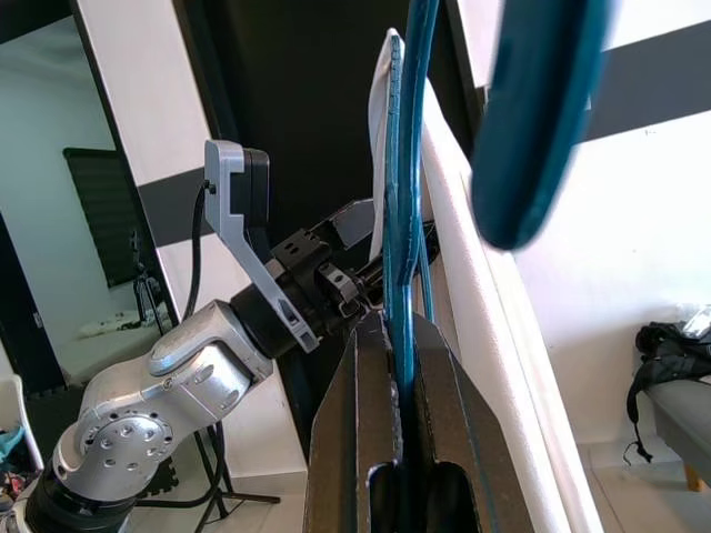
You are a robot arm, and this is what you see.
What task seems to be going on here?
Robot handling white fabric
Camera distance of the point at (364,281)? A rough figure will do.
27 centimeters.
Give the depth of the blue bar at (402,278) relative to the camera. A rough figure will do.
9 centimeters.
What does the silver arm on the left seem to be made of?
It seems to be made mostly of metal.
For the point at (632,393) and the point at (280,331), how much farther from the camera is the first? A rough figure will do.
80 centimeters.
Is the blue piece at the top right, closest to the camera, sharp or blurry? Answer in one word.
Blurry
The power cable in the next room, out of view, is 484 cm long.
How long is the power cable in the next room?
484 cm
